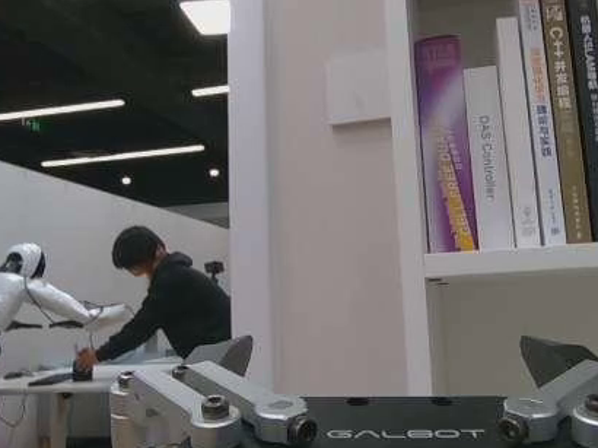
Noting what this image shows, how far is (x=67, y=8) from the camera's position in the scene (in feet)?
15.527

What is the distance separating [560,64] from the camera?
0.471 m

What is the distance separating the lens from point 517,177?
1.546 ft

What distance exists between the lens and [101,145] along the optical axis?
706.9 centimetres

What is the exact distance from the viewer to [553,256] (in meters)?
0.404

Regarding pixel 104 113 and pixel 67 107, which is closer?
pixel 67 107

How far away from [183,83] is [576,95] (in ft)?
19.824

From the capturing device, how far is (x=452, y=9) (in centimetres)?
68.9

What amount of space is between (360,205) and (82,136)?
7.022 meters

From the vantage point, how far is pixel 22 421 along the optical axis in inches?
154.79

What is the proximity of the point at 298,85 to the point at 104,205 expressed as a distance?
4.535m

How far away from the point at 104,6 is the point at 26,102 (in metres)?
1.869

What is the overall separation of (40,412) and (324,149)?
4.029 metres

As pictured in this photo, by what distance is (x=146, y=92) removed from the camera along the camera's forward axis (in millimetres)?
6070

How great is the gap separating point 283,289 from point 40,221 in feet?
13.423

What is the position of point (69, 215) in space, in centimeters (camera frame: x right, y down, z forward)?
(-176.8, -7.1, 462.0)

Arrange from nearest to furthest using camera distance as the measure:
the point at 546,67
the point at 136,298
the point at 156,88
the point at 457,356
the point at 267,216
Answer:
the point at 546,67
the point at 457,356
the point at 267,216
the point at 136,298
the point at 156,88

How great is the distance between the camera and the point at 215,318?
2.965 metres

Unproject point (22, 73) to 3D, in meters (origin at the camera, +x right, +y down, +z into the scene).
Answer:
(-2.907, -1.596, 6.319)

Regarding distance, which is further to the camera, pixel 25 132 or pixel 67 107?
pixel 25 132

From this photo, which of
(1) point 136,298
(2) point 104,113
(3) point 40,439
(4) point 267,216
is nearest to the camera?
(4) point 267,216

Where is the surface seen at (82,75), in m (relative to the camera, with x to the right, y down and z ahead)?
(-2.263, -1.570, 6.226)

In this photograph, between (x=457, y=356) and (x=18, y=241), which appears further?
(x=18, y=241)
